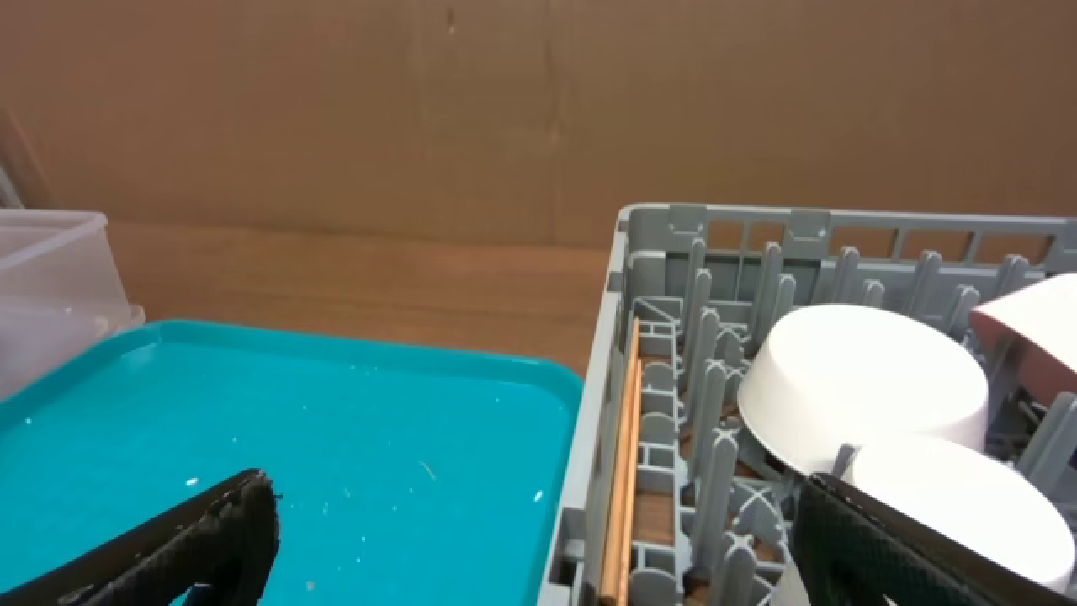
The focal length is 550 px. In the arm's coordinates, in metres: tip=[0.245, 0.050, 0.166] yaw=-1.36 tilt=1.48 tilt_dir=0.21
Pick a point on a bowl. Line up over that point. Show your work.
Bowl: pixel (862, 377)
Where the gripper would land: below the image
Gap right in the image: about 0.152 m
Gap up in the image: about 0.140 m
Image right, in the arm's axes = (cos(yaw), sin(yaw)) = (cos(-1.36), sin(-1.36)) = (0.209, -0.978)
Image up, in the arm's axes = (-sin(yaw), cos(yaw)) = (0.978, 0.209)
Move = gap right * image right + gap up * image up = 0.152 * (0.209, -0.978) + 0.140 * (0.978, 0.209) = (0.169, -0.119) m
New position = tip + move = (0.245, 0.050) + (0.169, -0.119) = (0.414, -0.069) m
Distance to move = sqrt(0.169^2 + (-0.119)^2) = 0.207 m
Lined up already (within 0.02 m)? 0.207 >= 0.02, so no
